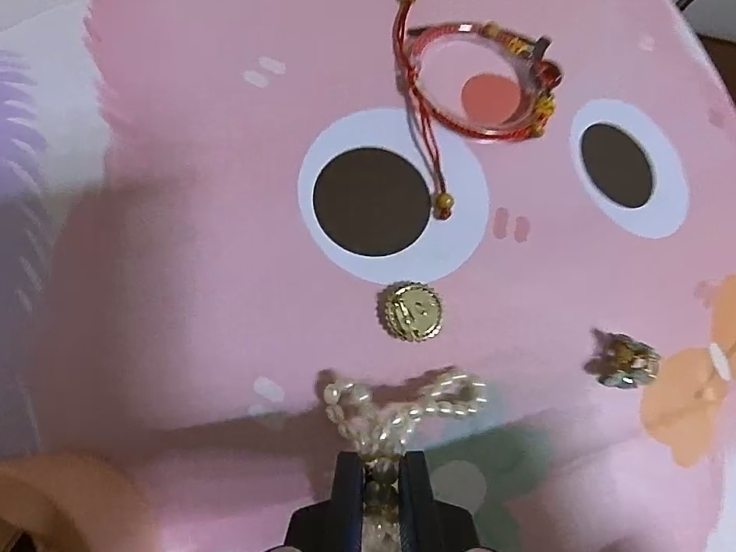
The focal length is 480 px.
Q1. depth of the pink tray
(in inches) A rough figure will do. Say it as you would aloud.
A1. Four inches.

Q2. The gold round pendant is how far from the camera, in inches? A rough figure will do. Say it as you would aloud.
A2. Six inches.

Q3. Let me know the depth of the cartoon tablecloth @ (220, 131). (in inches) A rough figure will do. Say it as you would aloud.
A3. Six inches.

